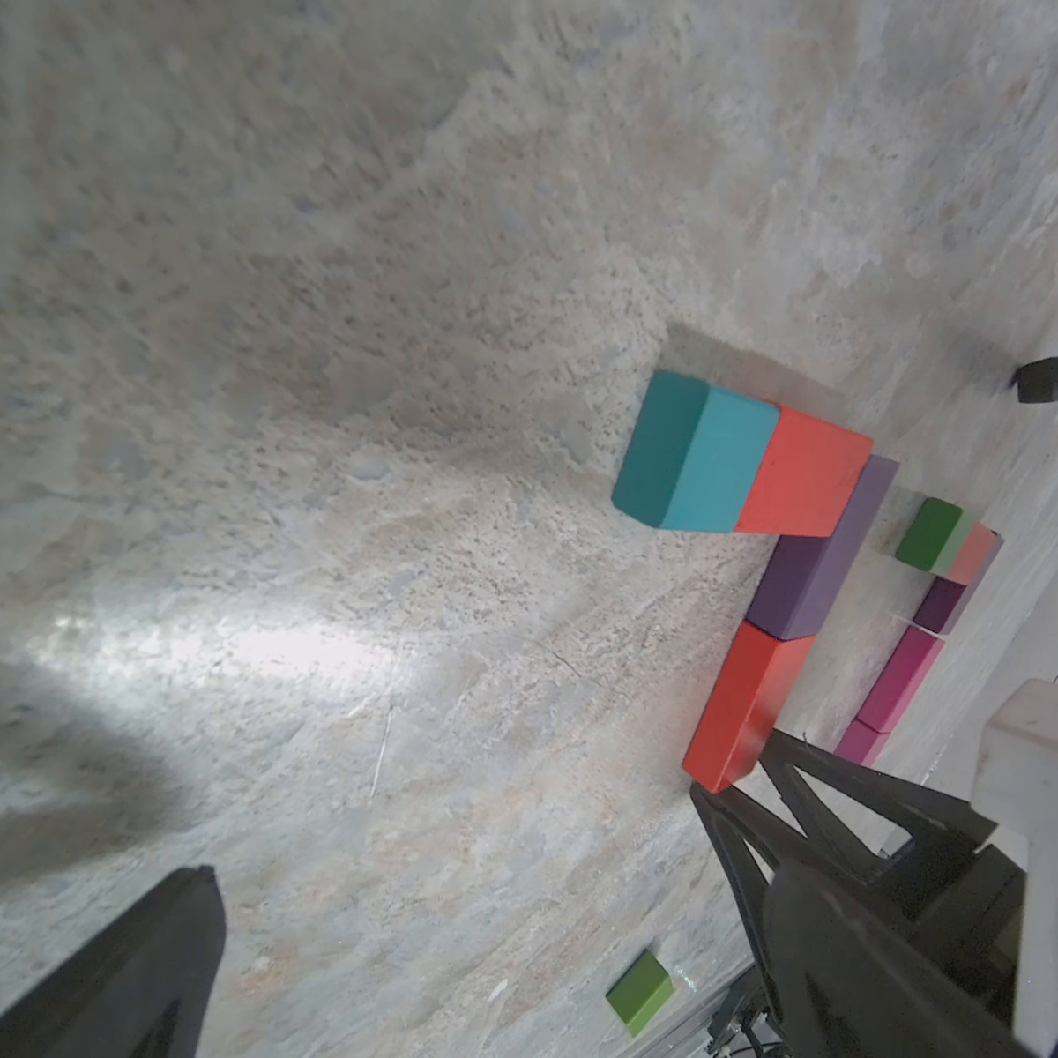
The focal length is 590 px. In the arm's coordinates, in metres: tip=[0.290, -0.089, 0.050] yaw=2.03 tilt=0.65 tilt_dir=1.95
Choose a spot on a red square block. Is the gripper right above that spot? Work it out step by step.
Red square block: at (807, 473)
Where the gripper would land: (385, 741)
Error right in the picture ~ 0.115 m
Error up in the picture ~ 0.032 m
Picture right, in the arm's axes = (cos(yaw), sin(yaw)) = (cos(2.03), sin(2.03)) = (-0.443, 0.896)
Picture up, in the arm's axes = (-sin(yaw), cos(yaw)) = (-0.896, -0.443)
Move = error right * picture right + error up * picture up = 0.115 * (-0.443, 0.896) + 0.032 * (-0.896, -0.443) = (-0.080, 0.089) m
Goal = tip + move = (0.290, -0.089) + (-0.080, 0.089) = (0.210, 0.000) m
Distance to move = sqrt((-0.080)**2 + 0.089**2) = 0.120 m
Lined up (within 0.02 m)? 0.120 >= 0.02, so no
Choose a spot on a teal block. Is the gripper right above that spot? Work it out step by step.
Teal block: at (693, 463)
Where the gripper would land: (385, 741)
Error right in the picture ~ 0.067 m
Error up in the picture ~ 0.046 m
Picture right, in the arm's axes = (cos(yaw), sin(yaw)) = (cos(2.03), sin(2.03)) = (-0.443, 0.896)
Picture up, in the arm's axes = (-sin(yaw), cos(yaw)) = (-0.896, -0.443)
Move = error right * picture right + error up * picture up = 0.067 * (-0.443, 0.896) + 0.046 * (-0.896, -0.443) = (-0.071, 0.040) m
Goal = tip + move = (0.290, -0.089) + (-0.071, 0.040) = (0.219, -0.049) m
Distance to move = sqrt((-0.071)**2 + 0.040**2) = 0.081 m
Lined up (within 0.02 m)? 0.081 >= 0.02, so no
